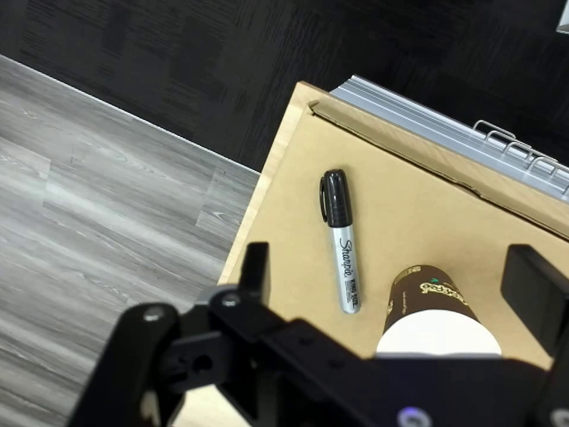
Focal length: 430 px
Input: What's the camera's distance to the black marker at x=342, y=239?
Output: Approximately 39 centimeters.
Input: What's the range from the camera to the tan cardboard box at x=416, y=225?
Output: Approximately 39 centimeters.
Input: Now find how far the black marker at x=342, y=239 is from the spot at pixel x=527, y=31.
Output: Approximately 111 centimeters.
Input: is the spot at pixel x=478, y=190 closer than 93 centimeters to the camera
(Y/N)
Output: Y.
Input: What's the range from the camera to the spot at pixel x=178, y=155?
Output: Approximately 146 centimeters.
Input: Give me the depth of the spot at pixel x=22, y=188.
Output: Approximately 160 centimeters.
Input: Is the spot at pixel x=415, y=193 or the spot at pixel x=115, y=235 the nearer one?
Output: The spot at pixel x=415, y=193.
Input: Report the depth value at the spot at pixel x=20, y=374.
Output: Approximately 193 centimeters.
